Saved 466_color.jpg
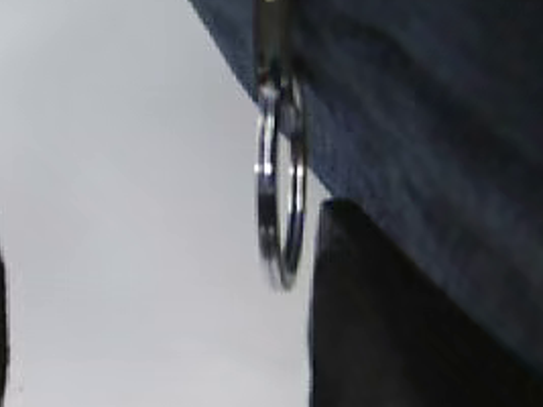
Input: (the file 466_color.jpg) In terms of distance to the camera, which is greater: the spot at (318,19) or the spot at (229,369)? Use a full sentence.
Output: Of the two, the spot at (318,19) and the spot at (229,369), the farther is the spot at (229,369).
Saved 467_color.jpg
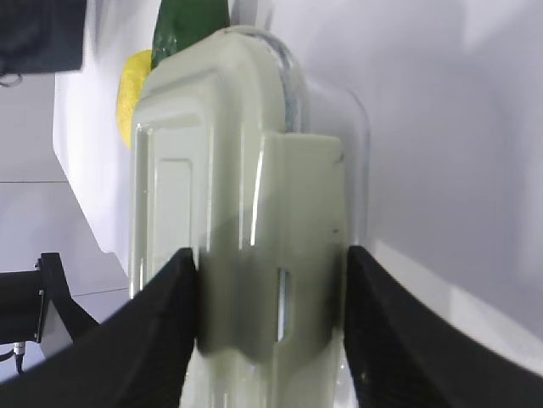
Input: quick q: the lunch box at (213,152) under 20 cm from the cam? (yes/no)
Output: Yes.
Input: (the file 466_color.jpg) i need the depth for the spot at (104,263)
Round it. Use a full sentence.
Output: The distance from the camera to the spot at (104,263) is 22 cm.
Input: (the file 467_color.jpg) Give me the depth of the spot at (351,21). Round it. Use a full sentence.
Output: Measured from the camera, the spot at (351,21) is 16 cm away.
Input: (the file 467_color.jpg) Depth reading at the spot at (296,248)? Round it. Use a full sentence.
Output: The spot at (296,248) appears at a camera distance of 10 cm.
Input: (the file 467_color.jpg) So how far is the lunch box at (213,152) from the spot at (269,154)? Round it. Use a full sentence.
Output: The distance separating the lunch box at (213,152) and the spot at (269,154) is roughly 2 cm.
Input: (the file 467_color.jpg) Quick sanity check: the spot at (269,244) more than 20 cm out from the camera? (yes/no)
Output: No.
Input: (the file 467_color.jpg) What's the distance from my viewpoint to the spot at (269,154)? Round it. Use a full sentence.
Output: The spot at (269,154) sits 10 cm from the camera.
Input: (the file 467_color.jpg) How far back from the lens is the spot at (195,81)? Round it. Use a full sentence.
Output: From the lens, the spot at (195,81) is about 12 cm away.
